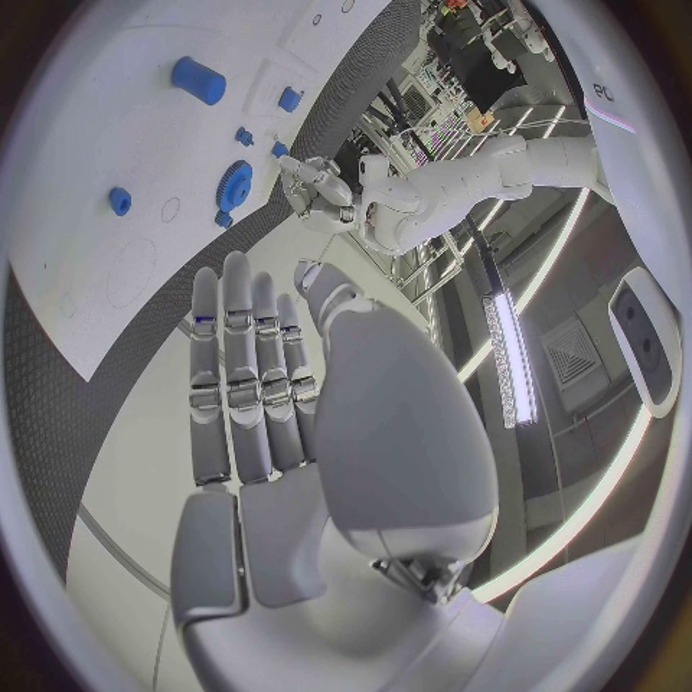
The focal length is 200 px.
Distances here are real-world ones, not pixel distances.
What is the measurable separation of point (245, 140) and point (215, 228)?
0.425 ft

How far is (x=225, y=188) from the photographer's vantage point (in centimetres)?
18.9

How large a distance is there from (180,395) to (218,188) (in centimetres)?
88.2

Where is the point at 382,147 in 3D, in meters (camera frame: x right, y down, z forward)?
(0.293, -1.108, 1.072)

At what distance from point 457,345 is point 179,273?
10.001 feet

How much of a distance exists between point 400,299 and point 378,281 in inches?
8.01

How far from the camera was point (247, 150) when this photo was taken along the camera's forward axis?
190 millimetres

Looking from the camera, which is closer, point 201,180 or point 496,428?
point 201,180

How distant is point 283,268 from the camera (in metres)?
1.19

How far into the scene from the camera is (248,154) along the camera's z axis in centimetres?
19.9

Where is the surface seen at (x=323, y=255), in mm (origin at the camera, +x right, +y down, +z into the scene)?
(-128, -550, 1415)

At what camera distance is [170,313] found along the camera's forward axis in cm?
25.7

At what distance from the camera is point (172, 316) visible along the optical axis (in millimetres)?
267

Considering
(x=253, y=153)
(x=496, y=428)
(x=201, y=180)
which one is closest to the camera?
(x=201, y=180)

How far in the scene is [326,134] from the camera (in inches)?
15.29

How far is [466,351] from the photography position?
242.2 cm

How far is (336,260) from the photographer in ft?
4.72

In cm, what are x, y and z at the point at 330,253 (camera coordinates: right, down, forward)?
(-7.5, -57.5, 143.2)

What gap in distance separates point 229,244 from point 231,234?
0.101ft

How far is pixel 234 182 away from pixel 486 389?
114.89 inches

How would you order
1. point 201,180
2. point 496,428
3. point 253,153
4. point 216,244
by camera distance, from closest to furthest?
point 201,180 → point 253,153 → point 216,244 → point 496,428

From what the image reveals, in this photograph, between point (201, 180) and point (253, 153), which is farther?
point (253, 153)
